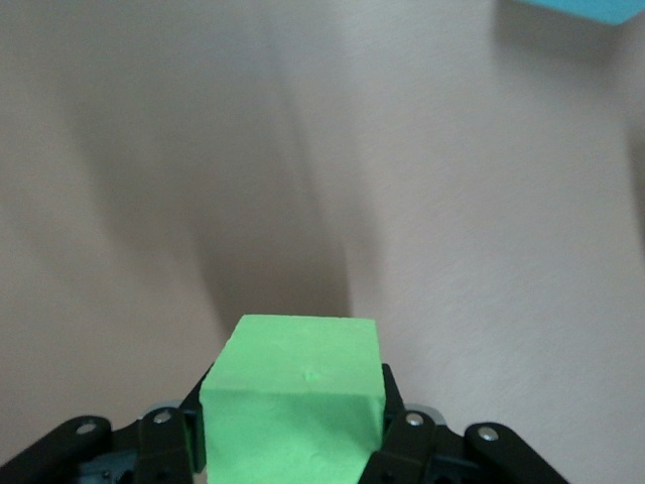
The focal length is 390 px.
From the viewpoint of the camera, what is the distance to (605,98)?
0.609 feet

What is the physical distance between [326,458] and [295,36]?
0.612 ft

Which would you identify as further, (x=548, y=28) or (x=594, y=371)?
(x=594, y=371)

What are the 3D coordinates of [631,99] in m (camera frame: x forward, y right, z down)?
(0.185, 0.146, -0.070)

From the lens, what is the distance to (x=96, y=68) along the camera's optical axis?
20.6 cm

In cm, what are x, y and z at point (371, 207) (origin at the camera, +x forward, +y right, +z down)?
(20.3, 2.4, -2.0)

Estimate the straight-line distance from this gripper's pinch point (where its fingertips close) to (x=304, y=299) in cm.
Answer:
5.9

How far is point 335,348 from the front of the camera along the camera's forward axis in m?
0.146

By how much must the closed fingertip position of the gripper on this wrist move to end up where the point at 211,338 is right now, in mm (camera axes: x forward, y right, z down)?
(57, -55, -10)

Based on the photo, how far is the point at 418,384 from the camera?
0.213m

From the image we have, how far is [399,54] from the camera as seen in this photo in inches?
7.53

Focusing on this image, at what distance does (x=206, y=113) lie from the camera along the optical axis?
20.4 centimetres

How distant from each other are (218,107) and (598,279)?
0.215 metres

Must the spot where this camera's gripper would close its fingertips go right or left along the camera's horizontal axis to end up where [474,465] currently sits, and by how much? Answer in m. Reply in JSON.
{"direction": "right", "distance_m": 0.049}

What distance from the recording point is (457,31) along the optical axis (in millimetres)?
187

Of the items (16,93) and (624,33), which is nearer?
(624,33)

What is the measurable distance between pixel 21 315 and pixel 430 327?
0.779 feet

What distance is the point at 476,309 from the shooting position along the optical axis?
20.5 centimetres

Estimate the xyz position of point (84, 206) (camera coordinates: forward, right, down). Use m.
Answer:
(0.217, -0.135, -0.022)

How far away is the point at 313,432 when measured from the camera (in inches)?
4.72

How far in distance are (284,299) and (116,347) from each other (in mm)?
105

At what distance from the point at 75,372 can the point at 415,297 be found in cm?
20.5

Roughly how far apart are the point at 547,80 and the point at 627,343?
0.460 feet

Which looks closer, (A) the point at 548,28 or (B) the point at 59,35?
(A) the point at 548,28

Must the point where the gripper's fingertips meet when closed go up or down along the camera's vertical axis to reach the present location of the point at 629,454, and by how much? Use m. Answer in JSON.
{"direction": "down", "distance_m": 0.049}
